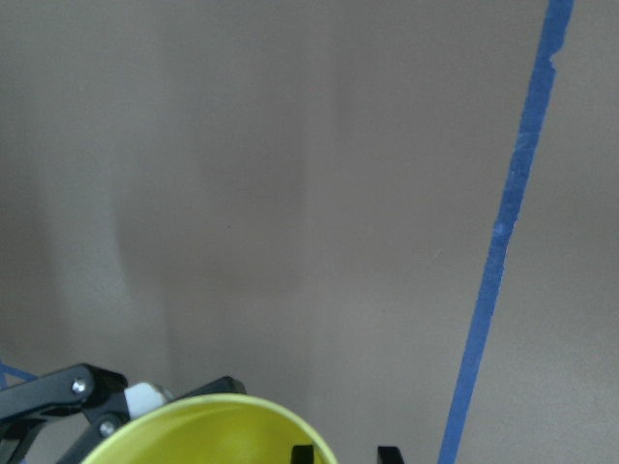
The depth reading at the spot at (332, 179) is 246 mm.
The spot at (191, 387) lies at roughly 337 mm from the camera.
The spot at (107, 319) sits 340 mm from the camera.
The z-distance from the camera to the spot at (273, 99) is 241 mm.
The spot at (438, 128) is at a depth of 219 mm.
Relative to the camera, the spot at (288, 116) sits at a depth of 241 mm.
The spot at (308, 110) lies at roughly 237 mm from the camera.
